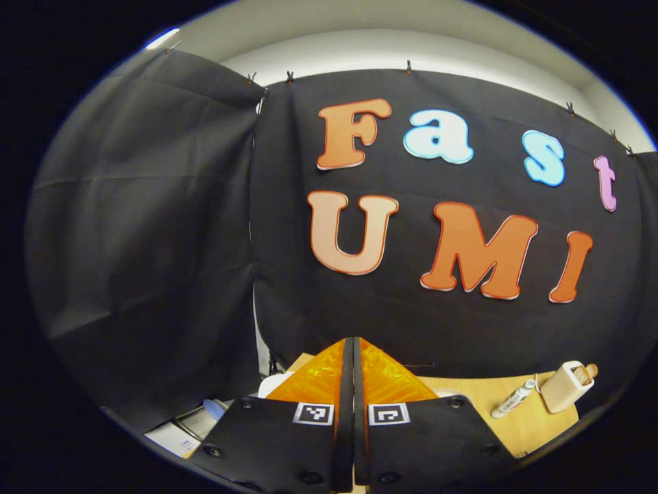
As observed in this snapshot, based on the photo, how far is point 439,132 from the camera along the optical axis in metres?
0.531

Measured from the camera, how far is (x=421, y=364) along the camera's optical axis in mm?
655

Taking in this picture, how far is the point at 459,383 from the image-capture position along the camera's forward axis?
0.520m

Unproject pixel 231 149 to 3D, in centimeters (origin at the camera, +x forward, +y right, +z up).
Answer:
(75.6, -41.2, 45.2)

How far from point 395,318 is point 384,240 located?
11.97 inches

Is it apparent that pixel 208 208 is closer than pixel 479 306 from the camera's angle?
No

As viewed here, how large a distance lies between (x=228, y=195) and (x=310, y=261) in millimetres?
446

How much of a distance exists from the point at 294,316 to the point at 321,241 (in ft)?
1.457

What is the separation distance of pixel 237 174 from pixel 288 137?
0.911 ft

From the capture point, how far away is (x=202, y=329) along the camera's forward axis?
694 mm

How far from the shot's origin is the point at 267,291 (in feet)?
3.232

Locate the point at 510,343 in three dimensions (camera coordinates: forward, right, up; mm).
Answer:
(497, 628, -390)

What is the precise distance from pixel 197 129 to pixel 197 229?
1.395 ft

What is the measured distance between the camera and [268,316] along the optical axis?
101.3 centimetres

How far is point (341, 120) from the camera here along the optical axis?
0.706 meters

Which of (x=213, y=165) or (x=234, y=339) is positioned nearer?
(x=213, y=165)

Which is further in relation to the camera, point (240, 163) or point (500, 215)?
point (240, 163)

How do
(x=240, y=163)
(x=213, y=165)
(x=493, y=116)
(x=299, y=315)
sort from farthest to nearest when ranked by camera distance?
(x=299, y=315) → (x=240, y=163) → (x=213, y=165) → (x=493, y=116)

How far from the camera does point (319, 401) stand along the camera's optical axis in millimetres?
77

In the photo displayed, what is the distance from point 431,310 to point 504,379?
48.1cm

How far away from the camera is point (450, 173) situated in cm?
53.4

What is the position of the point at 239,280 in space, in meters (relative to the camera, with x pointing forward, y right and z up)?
(0.890, -0.392, -0.162)

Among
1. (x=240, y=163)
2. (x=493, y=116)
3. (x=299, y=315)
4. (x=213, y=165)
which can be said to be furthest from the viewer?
(x=299, y=315)
